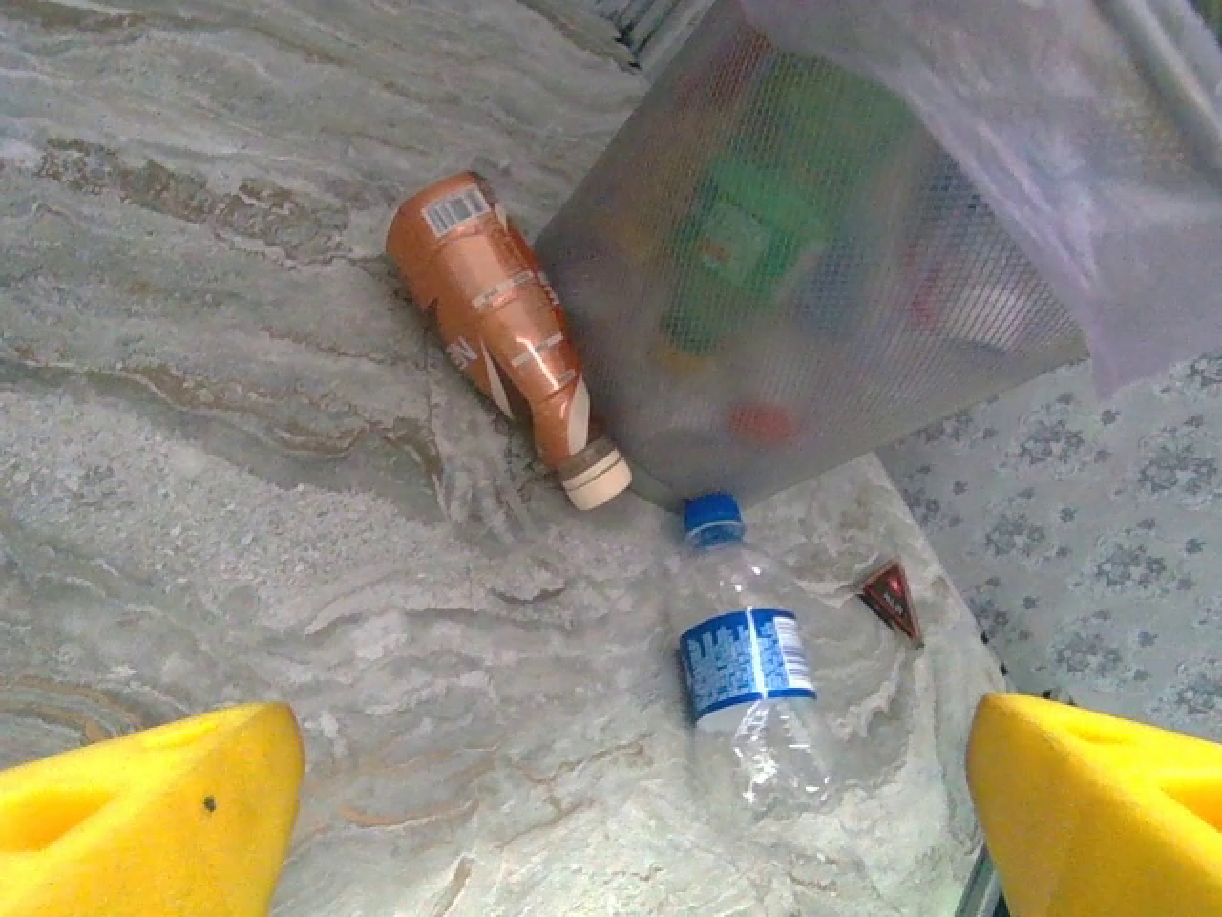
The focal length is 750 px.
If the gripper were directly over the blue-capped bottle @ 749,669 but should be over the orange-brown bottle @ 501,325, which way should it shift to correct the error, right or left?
left
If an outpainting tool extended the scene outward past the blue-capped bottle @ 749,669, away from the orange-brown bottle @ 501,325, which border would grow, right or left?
right
